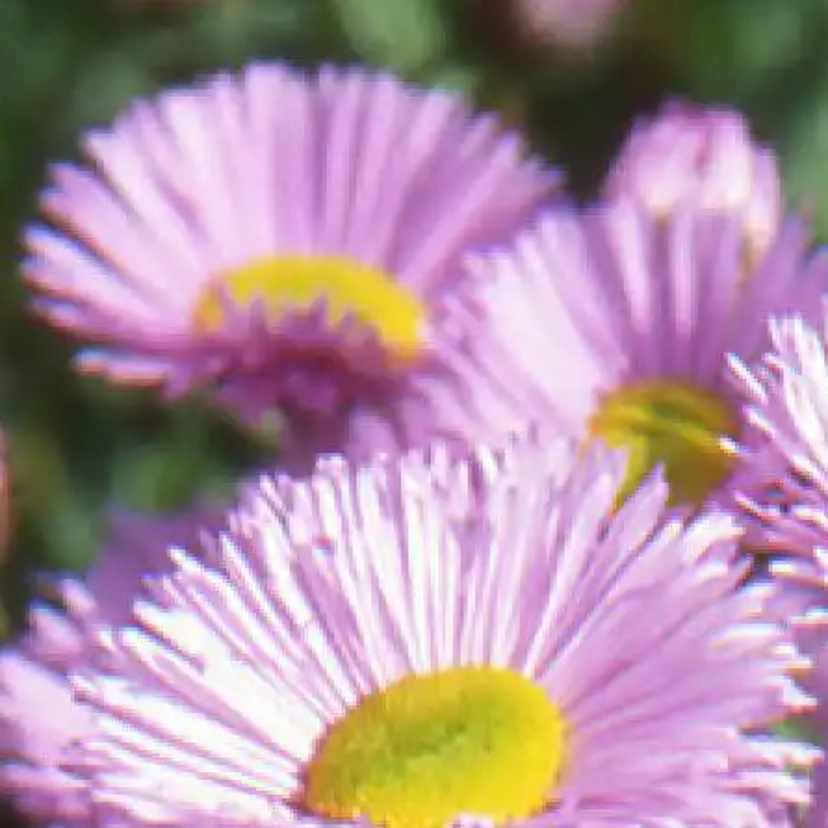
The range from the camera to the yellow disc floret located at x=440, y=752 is 23 centimeters.
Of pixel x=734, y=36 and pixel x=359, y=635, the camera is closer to pixel x=359, y=635.
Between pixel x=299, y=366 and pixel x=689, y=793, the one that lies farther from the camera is pixel x=299, y=366.
